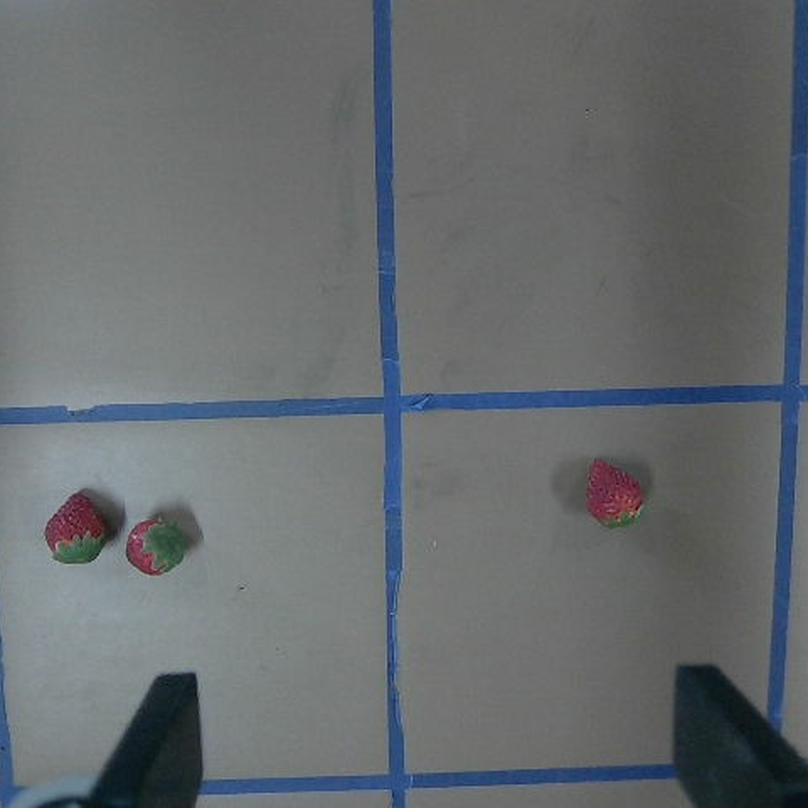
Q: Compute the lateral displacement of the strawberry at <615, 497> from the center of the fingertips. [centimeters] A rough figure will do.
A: 12 centimeters to the right.
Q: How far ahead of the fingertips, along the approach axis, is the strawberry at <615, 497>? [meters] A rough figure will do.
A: 0.28 meters.
